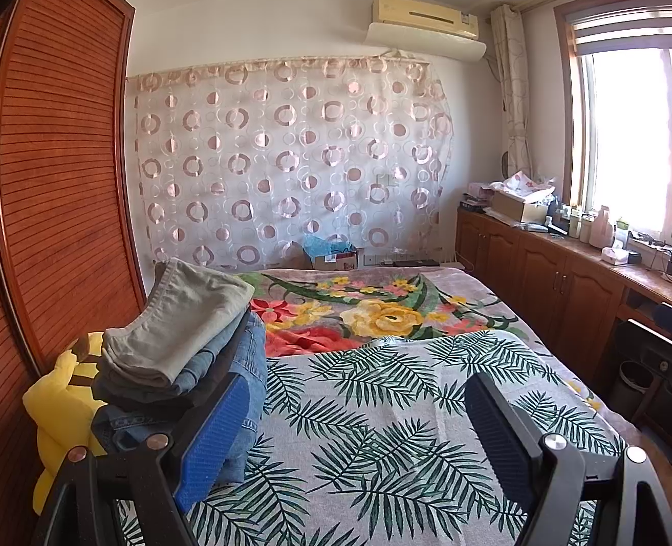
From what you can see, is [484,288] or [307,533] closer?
[307,533]

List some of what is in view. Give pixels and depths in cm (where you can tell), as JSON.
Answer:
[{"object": "floral blanket", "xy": [380, 310], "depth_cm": 123.5}, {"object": "palm-leaf sheet", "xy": [390, 464], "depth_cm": 31.2}, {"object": "yellow plush toy", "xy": [64, 413]}, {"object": "louvred wardrobe", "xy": [56, 182]}]

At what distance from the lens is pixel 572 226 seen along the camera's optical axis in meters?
1.492

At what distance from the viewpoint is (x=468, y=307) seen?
124.7cm

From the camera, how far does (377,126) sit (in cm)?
203.4

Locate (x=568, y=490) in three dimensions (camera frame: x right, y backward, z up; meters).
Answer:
(0.051, -0.043, -0.047)

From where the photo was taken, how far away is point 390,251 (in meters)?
2.300

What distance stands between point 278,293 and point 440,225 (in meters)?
1.454

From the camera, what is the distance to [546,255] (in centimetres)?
143.2

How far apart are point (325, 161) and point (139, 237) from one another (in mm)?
1451

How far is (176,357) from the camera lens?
0.286 meters

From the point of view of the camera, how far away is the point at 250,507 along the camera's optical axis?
25.9 cm

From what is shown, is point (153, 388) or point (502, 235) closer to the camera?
point (153, 388)

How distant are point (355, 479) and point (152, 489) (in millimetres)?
308

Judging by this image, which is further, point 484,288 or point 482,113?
point 482,113

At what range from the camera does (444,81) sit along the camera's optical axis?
195.8 centimetres

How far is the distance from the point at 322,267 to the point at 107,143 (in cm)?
147.0

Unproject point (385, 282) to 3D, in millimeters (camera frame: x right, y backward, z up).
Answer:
(234, -1489, -45)
